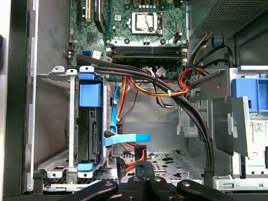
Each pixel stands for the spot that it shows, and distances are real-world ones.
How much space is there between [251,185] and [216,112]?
9.2 centimetres

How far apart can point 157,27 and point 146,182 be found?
0.31m

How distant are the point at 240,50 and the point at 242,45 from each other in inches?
0.45

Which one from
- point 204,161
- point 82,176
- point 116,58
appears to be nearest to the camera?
point 82,176

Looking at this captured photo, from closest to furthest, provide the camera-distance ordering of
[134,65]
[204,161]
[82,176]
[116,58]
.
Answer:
[82,176] → [204,161] → [116,58] → [134,65]

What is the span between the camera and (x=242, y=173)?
0.610 feet

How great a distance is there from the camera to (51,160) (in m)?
0.22

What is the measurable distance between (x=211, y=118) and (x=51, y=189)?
221 mm

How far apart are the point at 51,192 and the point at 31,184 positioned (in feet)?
0.08

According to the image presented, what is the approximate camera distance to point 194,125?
0.955 feet

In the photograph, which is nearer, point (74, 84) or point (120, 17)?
point (74, 84)

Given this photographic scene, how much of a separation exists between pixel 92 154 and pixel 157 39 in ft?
0.85

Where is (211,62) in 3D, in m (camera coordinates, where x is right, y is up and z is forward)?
(0.164, 0.084, 0.348)

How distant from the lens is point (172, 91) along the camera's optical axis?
25.9 cm

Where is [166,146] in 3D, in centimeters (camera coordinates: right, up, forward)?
(6.7, -9.1, 34.7)

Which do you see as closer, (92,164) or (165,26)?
(92,164)

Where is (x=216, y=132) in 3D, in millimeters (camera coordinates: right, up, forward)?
(115, -42, 228)

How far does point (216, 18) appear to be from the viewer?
10.83 inches

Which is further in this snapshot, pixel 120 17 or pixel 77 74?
pixel 120 17

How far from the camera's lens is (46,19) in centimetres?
25.7

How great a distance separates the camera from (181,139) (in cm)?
34.9

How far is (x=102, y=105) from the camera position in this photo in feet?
0.67

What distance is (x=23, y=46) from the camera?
18.0 centimetres
